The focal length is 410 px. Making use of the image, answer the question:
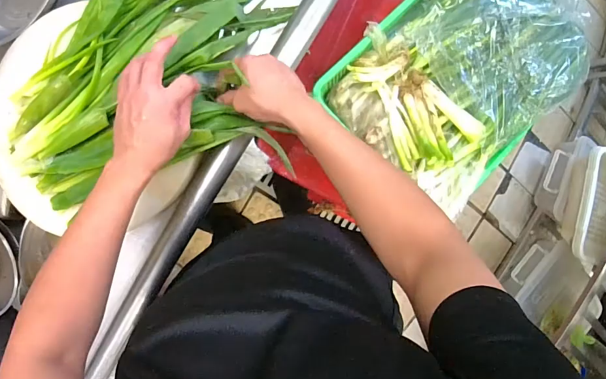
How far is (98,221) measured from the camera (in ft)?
1.243

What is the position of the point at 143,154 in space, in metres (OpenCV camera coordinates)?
(-0.171, -0.040, 0.416)

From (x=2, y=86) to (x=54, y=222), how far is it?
0.240 metres

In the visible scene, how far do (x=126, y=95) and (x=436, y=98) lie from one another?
0.576m

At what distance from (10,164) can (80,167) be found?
0.140m

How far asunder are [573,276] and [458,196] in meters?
0.848

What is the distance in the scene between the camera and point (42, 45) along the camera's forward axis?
0.482 meters

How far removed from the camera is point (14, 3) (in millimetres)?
545

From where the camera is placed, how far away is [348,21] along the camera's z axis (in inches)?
33.24

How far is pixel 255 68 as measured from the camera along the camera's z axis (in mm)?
477

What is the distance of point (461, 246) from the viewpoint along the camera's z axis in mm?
380

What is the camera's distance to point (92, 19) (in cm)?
46.2

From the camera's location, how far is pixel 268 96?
1.526ft

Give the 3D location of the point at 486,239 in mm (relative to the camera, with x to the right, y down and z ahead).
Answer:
(740, 173, 1478)

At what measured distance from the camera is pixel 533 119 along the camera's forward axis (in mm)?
717

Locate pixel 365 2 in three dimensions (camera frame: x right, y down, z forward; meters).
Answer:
(0.158, -0.414, 0.832)
